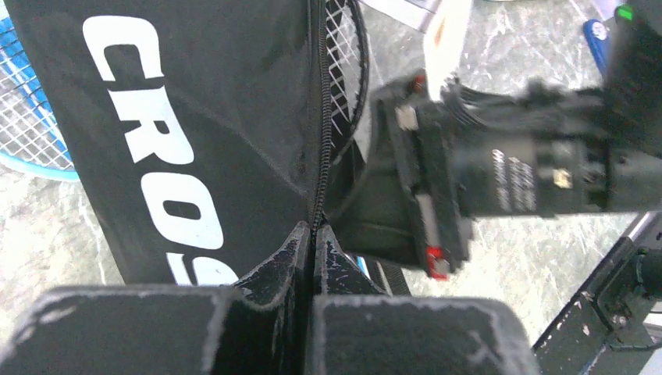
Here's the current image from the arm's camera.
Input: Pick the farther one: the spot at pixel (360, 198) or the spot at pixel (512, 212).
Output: the spot at pixel (360, 198)
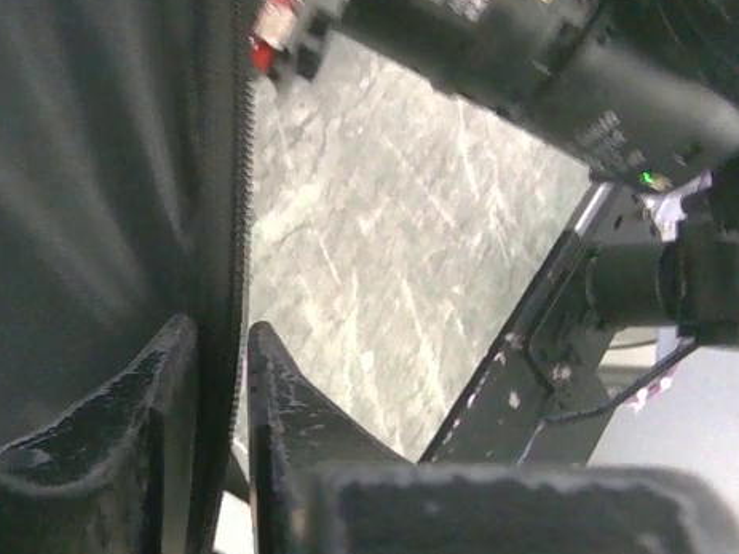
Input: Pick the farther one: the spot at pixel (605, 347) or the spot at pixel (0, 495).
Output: the spot at pixel (605, 347)
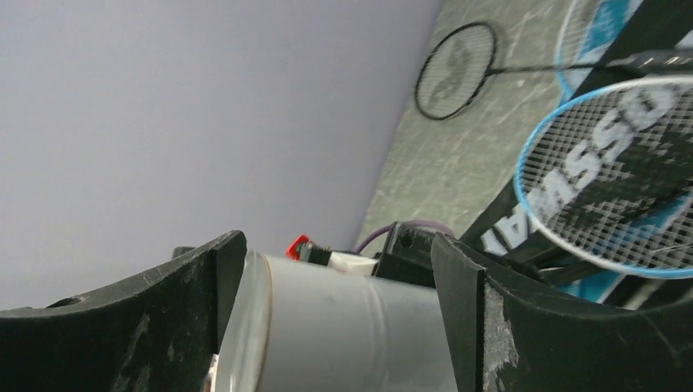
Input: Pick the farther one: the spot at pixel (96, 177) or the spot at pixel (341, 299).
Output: the spot at pixel (96, 177)
